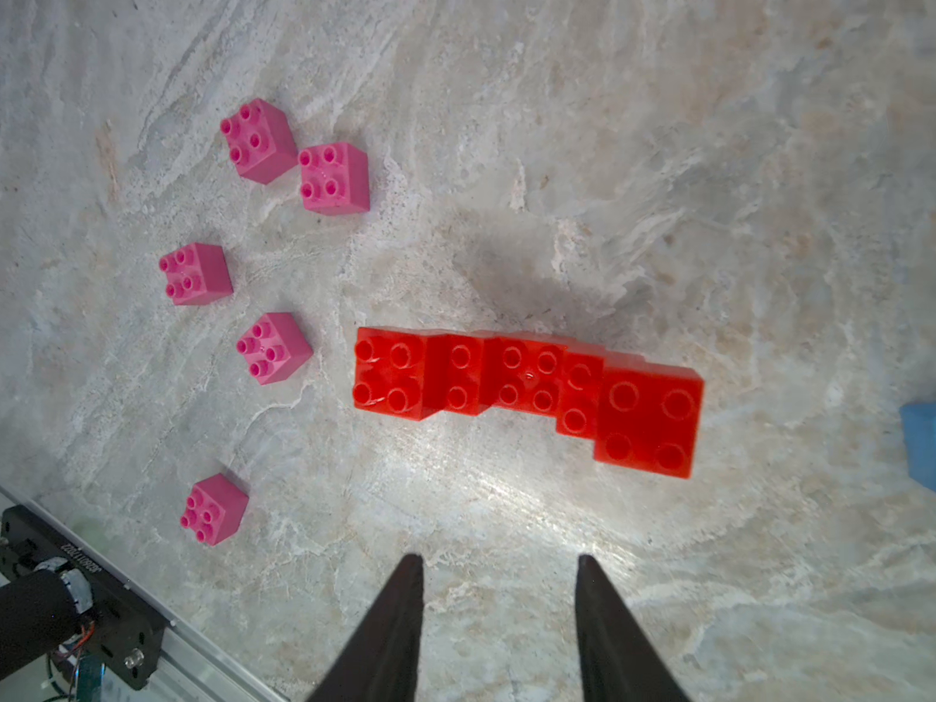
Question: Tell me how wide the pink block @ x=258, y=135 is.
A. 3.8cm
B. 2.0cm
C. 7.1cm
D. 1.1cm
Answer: A

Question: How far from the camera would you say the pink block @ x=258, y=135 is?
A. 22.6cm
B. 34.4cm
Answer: A

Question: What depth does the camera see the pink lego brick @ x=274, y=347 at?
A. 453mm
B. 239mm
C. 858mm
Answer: B

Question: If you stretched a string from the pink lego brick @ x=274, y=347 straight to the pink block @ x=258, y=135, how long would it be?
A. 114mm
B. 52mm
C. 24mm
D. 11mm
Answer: A

